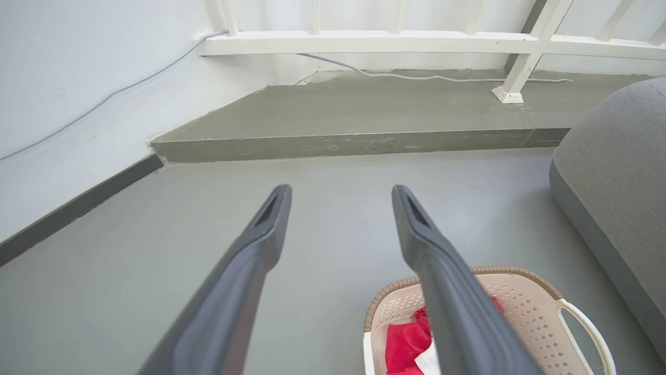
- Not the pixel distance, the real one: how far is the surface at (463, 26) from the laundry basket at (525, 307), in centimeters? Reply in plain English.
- It's about 87.8 centimetres.
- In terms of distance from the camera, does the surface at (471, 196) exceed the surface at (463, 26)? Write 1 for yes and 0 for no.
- 0
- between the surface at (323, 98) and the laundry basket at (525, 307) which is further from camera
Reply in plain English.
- The farther one is the surface at (323, 98).
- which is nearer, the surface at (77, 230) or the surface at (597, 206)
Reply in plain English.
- The surface at (597, 206) is the nearer one.
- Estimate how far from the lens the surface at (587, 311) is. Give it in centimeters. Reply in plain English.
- 45.1 centimetres from the camera.
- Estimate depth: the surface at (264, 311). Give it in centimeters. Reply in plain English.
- Around 45.8 centimetres.
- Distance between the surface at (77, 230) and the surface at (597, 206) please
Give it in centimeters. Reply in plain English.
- 110.6 centimetres
